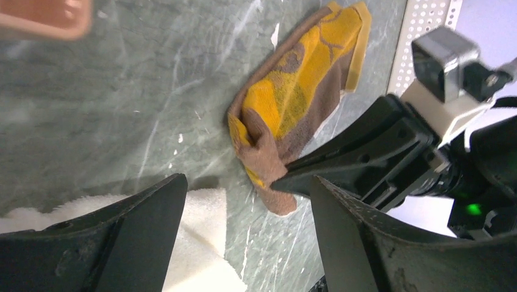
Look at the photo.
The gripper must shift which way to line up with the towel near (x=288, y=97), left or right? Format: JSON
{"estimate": "right"}
